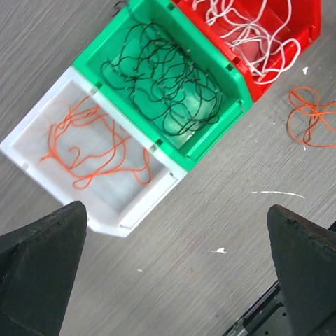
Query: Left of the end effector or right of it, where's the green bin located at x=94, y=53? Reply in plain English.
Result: left
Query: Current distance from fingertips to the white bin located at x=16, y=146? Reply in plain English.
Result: 260 mm away.
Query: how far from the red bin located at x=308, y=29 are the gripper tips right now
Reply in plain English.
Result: Around 321 mm, I'd say.
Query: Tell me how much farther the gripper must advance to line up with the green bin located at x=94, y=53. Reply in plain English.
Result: Looks like 215 mm.
